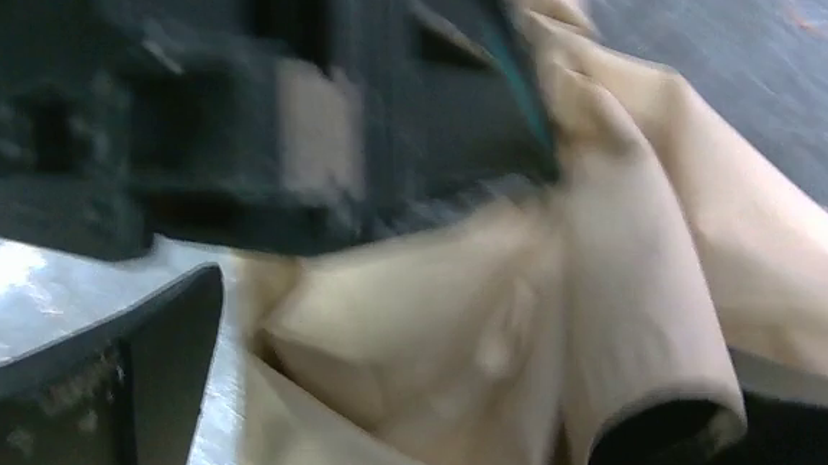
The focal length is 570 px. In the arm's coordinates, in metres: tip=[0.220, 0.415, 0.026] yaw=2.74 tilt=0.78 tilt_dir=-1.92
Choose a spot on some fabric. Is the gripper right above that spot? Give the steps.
Fabric: at (444, 376)
Going straight down, the gripper lands at: (381, 276)
Error right in the picture ≈ 0.016 m
Error up in the picture ≈ -0.025 m
Picture right, in the arm's axes = (cos(yaw), sin(yaw)) = (cos(2.74), sin(2.74)) = (-0.920, 0.391)
Picture up, in the arm's axes = (-sin(yaw), cos(yaw)) = (-0.391, -0.920)
Move = error right × picture right + error up × picture up = 0.016 × (-0.920, 0.391) + (-0.025) × (-0.391, -0.920) = (-0.005, 0.029) m
New position = tip + move = (0.220, 0.415) + (-0.005, 0.029) = (0.215, 0.444) m
Distance to move = √((-0.005)² + 0.029²) = 0.029 m
Lined up (within 0.02 m)? 0.029 ≥ 0.02, so no
